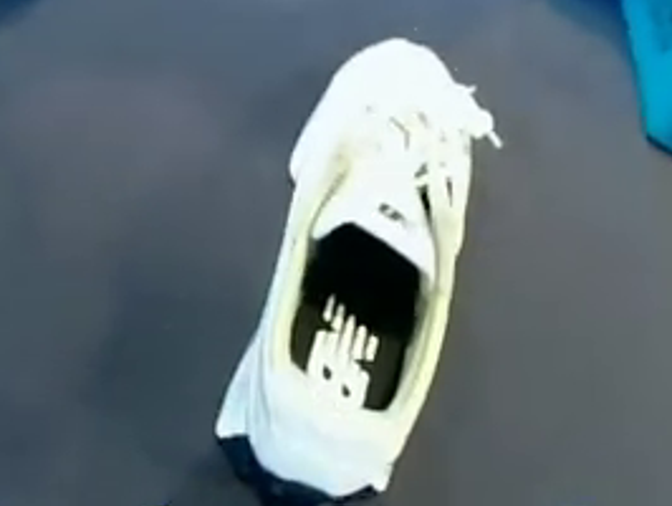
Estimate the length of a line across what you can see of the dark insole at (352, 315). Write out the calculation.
Real size ≈ 4.8 cm
Edge pixels: (303, 303), (413, 330)
Size in pixels = √((413 − 303)² + (330 − 303)²) = 113 px
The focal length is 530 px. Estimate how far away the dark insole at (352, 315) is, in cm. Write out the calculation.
Depth = focal length × real size / size in pixels = 530 × 4.8 / 113 = 22.5 cm
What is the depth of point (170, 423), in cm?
26.5
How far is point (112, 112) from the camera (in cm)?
31.7
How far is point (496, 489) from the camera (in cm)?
29.1
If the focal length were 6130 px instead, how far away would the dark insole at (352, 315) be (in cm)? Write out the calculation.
Depth = focal length × real size / size in pixels = 6130 × 4.8 / 113 = 260.4 cm
